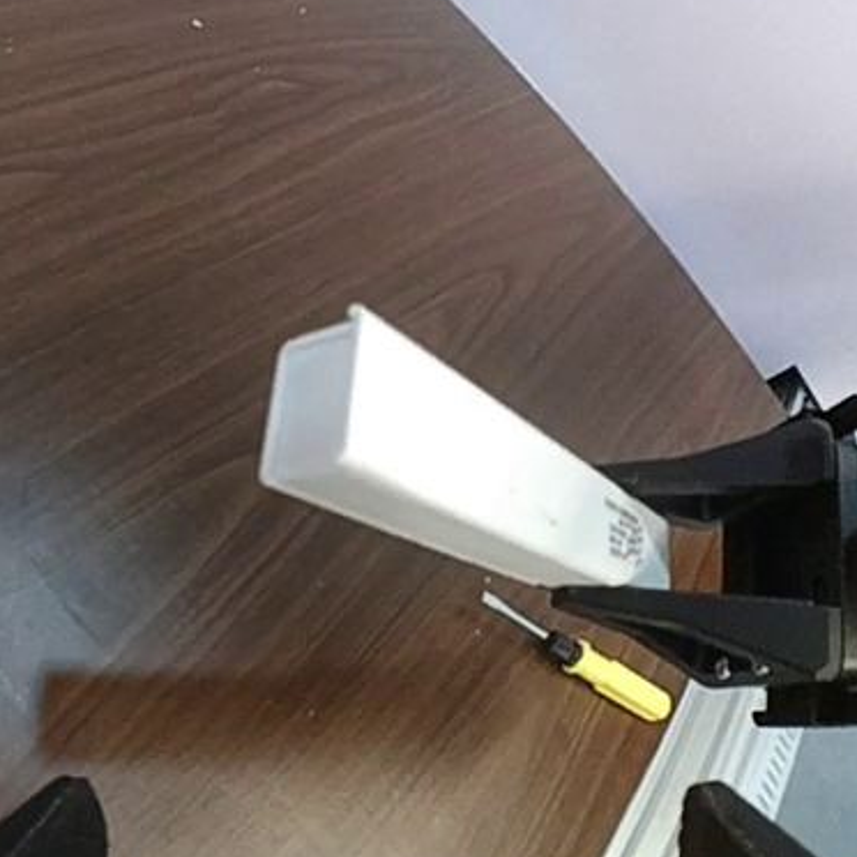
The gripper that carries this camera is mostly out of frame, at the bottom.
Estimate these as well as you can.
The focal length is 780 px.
[request] Say how far the tool tip is from the screwdriver at (620, 683).
[reply] 34.2 cm
